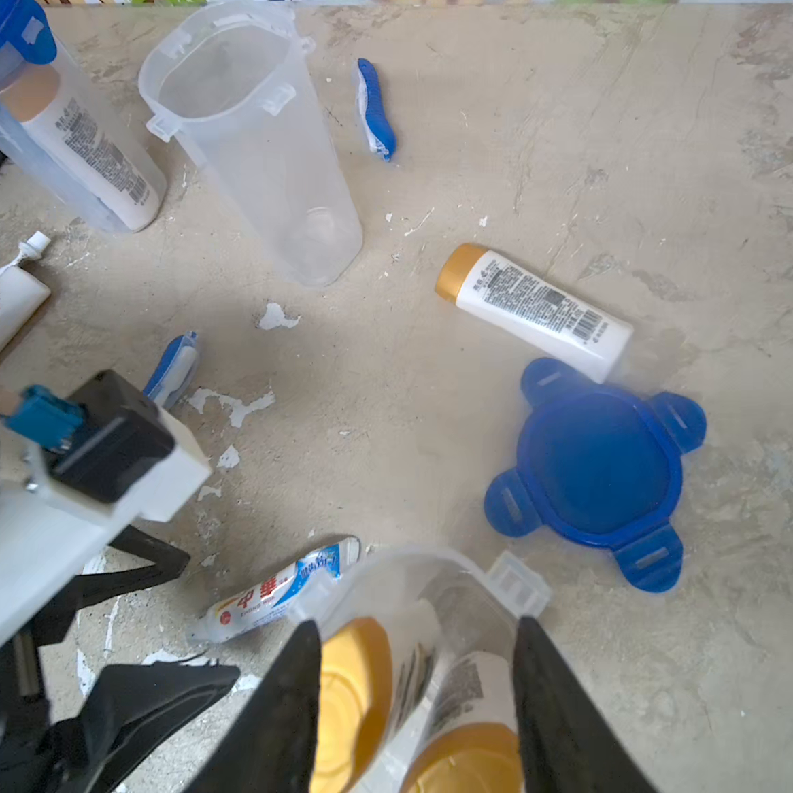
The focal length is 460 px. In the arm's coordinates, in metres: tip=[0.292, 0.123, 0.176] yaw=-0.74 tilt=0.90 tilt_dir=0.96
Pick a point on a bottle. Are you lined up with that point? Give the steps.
Bottle: at (353, 675)
Spot straight below the gripper: (464, 624)
Offset right in the image ≈ -0.017 m
Offset up in the image ≈ -0.007 m
Image right, in the arm's axes = (cos(yaw), sin(yaw)) = (cos(-0.74), sin(-0.74)) = (0.738, -0.674)
Image up, in the arm's axes = (-sin(yaw), cos(yaw)) = (0.674, 0.738)
Move = offset right × image right + offset up × image up = -0.017 × (0.738, -0.674) + (-0.007) × (0.674, 0.738) = (-0.017, 0.006) m
New position = tip + move = (0.292, 0.123) + (-0.017, 0.006) = (0.275, 0.129) m
Length of the move = √((-0.017)² + 0.006²) = 0.018 m
Lined up (within 0.02 m)? 0.018 < 0.02, so yes
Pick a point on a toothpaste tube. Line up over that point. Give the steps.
Toothpaste tube: at (249, 610)
Spot straight below the gripper: (464, 624)
Offset right in the image ≈ -0.114 m
Offset up in the image ≈ 0.005 m
Image right, in the arm's axes = (cos(yaw), sin(yaw)) = (cos(-0.74), sin(-0.74)) = (0.738, -0.674)
Image up, in the arm's axes = (-sin(yaw), cos(yaw)) = (0.674, 0.738)
Move = offset right × image right + offset up × image up = -0.114 × (0.738, -0.674) + 0.005 × (0.674, 0.738) = (-0.081, 0.081) m
New position = tip + move = (0.292, 0.123) + (-0.081, 0.081) = (0.211, 0.204) m
Length of the move = √((-0.081)² + 0.081²) = 0.115 m
Lined up to begin with (within 0.02 m)? 0.115 ≥ 0.02, so no
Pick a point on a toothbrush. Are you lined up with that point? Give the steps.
Toothbrush: at (381, 137)
Spot straight below the gripper: (464, 624)
Offset right in the image ≈ -0.050 m
Offset up in the image ≈ 0.319 m
Image right, in the arm's axes = (cos(yaw), sin(yaw)) = (cos(-0.74), sin(-0.74)) = (0.738, -0.674)
Image up, in the arm's axes = (-sin(yaw), cos(yaw)) = (0.674, 0.738)
Move = offset right × image right + offset up × image up = -0.050 × (0.738, -0.674) + 0.319 × (0.674, 0.738) = (0.178, 0.269) m
New position = tip + move = (0.292, 0.123) + (0.178, 0.269) = (0.470, 0.392) m
Length of the move = √(0.178² + 0.269²) = 0.323 m
Lined up (within 0.02 m)? 0.323 ≥ 0.02, so no
